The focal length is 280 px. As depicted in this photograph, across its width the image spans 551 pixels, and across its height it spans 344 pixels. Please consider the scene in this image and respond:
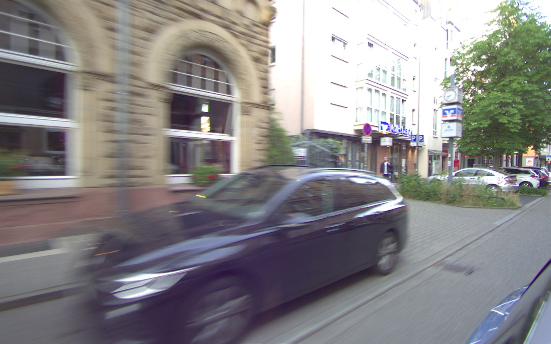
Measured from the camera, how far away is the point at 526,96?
18.1 m

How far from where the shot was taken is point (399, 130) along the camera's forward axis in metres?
19.5

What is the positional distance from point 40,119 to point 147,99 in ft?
5.50

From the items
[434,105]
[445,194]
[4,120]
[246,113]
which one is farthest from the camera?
[434,105]

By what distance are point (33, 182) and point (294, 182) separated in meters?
4.40

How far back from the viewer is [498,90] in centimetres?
1455

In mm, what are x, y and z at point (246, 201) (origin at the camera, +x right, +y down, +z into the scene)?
(-383, 477, 4269)

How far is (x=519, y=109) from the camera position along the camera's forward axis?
17.0m

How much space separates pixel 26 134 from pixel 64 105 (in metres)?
4.51

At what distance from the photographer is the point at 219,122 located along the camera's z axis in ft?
23.9

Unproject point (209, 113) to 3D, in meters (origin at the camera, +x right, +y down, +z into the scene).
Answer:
(-1.82, -1.54, 8.31)

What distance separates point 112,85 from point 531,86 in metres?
18.9

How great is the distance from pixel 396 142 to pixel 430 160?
8.30 m

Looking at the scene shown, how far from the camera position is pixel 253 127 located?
708 cm

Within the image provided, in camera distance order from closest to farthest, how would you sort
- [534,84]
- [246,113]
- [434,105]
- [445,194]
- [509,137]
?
[246,113]
[445,194]
[534,84]
[509,137]
[434,105]

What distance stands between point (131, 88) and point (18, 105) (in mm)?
5265

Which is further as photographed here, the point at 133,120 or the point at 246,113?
the point at 246,113

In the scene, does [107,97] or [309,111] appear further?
[309,111]

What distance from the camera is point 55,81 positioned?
5.10 m

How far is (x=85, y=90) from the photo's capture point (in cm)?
479

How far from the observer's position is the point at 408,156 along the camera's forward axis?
23.8 m

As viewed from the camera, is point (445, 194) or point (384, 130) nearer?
point (445, 194)

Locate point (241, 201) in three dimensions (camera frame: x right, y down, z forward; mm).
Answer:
(-453, 478, 4255)
